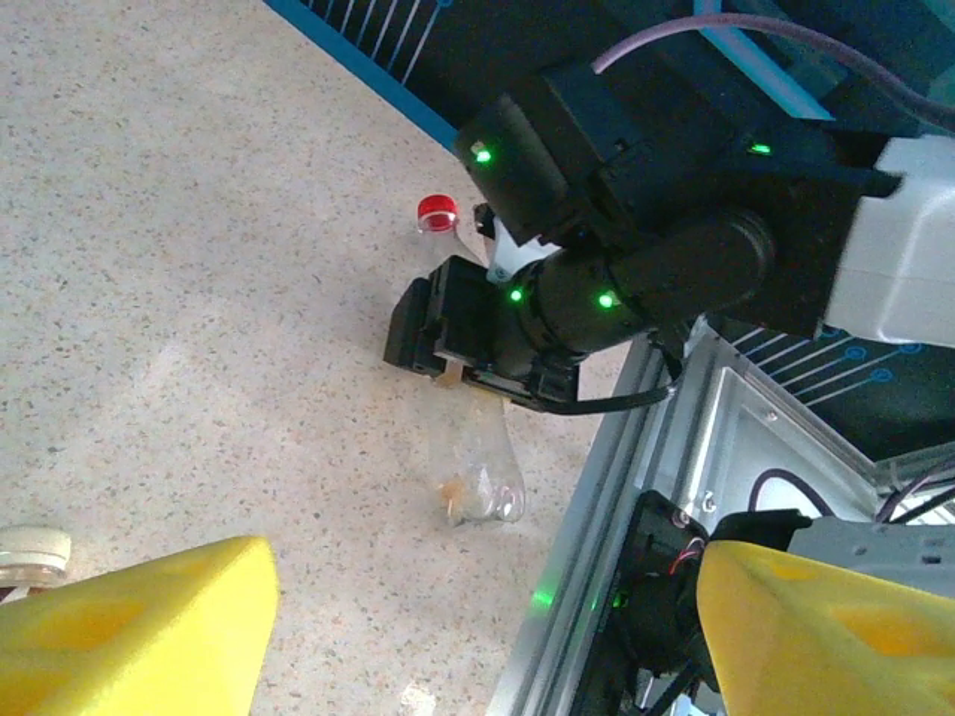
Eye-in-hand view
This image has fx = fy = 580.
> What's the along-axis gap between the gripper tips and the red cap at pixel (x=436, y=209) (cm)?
38.0
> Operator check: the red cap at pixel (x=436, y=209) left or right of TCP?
left
